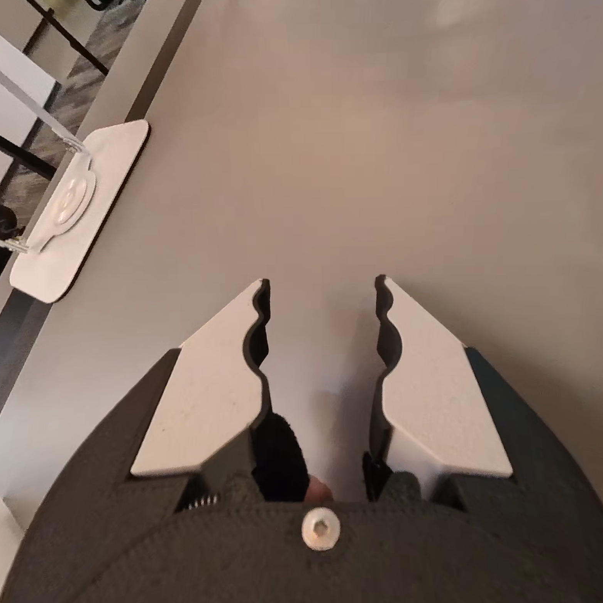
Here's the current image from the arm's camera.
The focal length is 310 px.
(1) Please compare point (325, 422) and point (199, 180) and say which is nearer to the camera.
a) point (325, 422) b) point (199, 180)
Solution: a
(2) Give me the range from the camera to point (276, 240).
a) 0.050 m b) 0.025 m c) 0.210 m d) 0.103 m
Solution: c
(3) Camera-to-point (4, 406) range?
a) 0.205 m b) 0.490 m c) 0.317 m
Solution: c
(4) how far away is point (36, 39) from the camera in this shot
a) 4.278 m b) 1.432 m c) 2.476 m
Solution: a
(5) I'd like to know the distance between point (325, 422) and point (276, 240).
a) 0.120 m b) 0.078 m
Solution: a
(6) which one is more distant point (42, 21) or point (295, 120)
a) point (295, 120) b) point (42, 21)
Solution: b
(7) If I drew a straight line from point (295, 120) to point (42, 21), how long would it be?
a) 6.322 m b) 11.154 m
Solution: a
